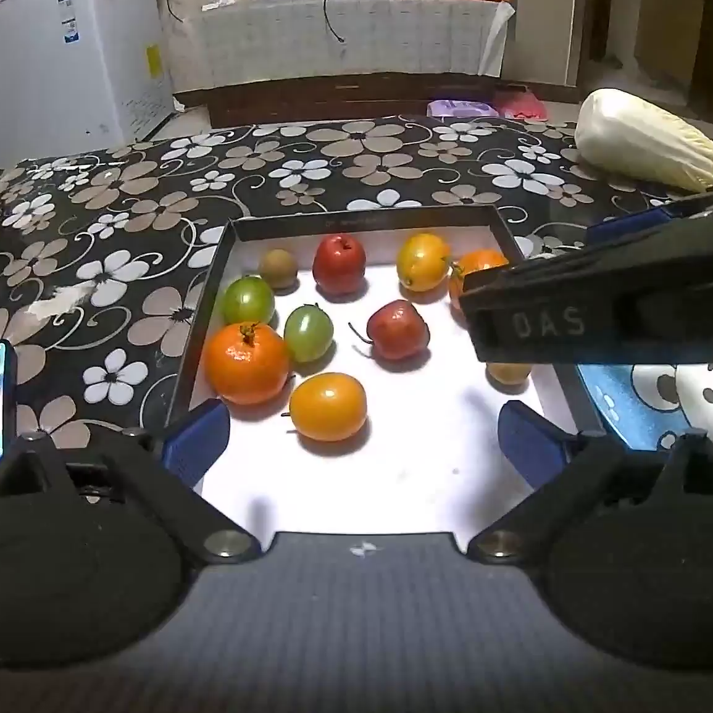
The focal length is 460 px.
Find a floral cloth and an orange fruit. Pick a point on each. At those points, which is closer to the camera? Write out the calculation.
Floral cloth: at (120, 229), depth ≈ 36.8 cm
Orange fruit: at (247, 363), depth ≈ 20.9 cm
Compare the depths: 20.9 < 36.8
Answer: orange fruit
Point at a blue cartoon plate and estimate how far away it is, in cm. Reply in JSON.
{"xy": [649, 405], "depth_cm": 20.8}
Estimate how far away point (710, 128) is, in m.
1.95
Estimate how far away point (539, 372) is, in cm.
22.6
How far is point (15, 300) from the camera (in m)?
0.30
